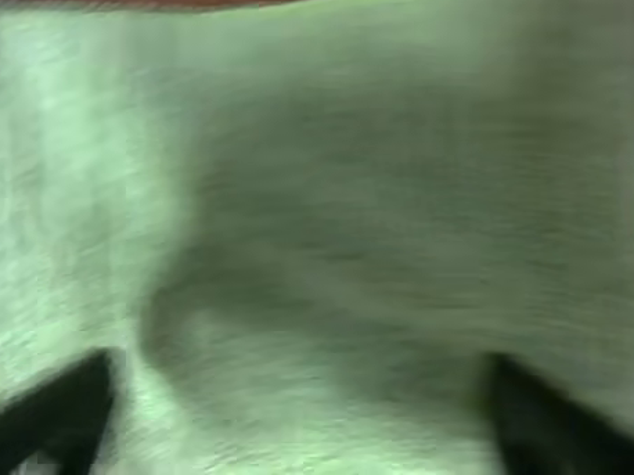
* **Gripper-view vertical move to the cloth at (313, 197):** up
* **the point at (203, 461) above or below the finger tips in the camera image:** below
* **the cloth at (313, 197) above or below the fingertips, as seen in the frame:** above
